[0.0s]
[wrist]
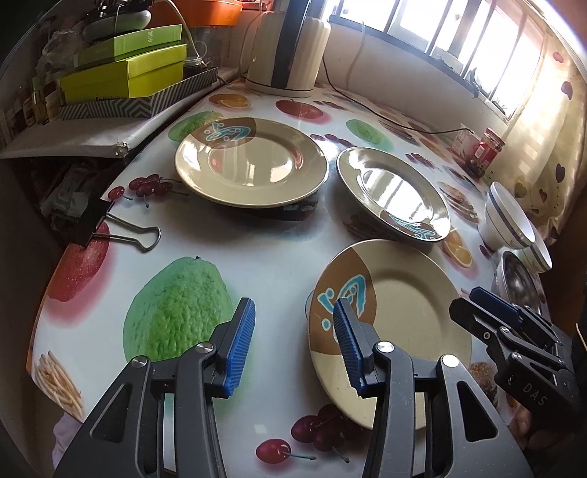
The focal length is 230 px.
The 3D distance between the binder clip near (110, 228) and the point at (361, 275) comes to 8.0 inches.
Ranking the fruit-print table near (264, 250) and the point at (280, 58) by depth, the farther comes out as the point at (280, 58).
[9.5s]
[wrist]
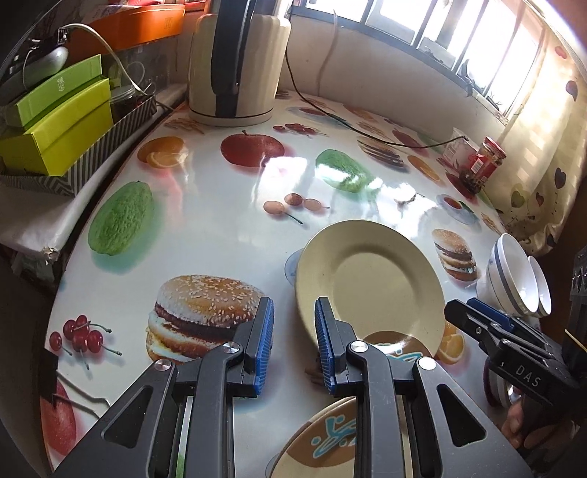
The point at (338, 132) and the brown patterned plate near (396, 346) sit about 13.3 inches from each other.
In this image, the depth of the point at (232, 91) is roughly 9.4 inches.
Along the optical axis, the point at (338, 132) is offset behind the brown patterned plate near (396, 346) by 7.7 inches.
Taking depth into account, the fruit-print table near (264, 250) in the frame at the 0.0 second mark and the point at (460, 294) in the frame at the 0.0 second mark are 7.8 inches apart.
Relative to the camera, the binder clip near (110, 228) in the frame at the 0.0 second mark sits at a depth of 5.5 inches.
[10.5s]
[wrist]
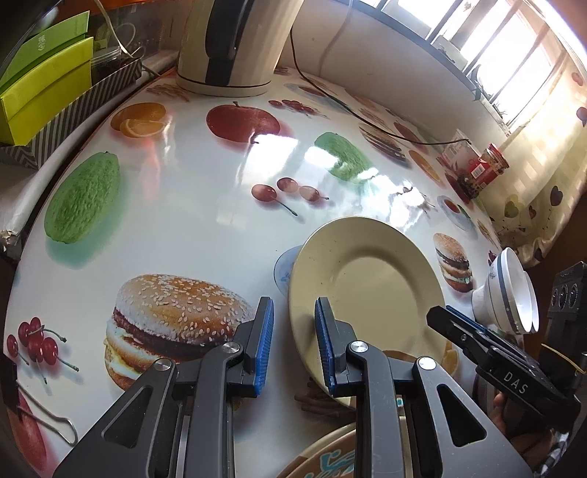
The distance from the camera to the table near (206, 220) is 5.8 inches.
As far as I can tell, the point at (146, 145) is 6.2 inches from the camera.
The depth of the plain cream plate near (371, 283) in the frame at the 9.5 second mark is 7.3 inches.
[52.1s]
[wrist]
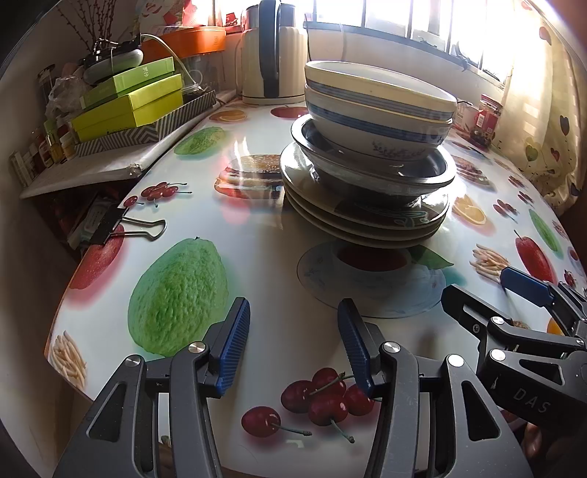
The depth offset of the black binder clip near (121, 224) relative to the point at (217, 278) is 1.3 inches.
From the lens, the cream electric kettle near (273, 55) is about 10.8 inches away.
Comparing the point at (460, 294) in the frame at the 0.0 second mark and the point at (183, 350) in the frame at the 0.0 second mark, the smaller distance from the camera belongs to the point at (183, 350) in the frame at the 0.0 second mark.
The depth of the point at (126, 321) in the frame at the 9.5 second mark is 5.1 inches.
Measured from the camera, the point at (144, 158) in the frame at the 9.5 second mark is 8.6 inches away.
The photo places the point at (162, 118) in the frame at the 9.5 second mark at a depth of 12.6 inches.
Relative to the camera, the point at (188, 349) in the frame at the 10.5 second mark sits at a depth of 4.2 inches.
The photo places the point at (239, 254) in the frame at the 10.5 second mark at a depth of 5.7 inches.
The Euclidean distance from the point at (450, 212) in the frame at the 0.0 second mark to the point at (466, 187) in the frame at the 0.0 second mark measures 6.6 inches.
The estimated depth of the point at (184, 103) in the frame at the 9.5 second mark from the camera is 12.6 inches.
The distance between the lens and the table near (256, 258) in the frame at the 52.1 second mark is 6.0 inches.
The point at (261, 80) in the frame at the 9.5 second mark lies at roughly 9.8 inches from the camera.
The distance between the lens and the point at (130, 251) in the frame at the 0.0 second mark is 5.3 inches.
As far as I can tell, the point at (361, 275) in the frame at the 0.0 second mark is 6.2 inches from the camera.
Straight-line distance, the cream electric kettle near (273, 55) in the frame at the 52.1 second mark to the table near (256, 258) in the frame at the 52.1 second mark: 13.6 inches.
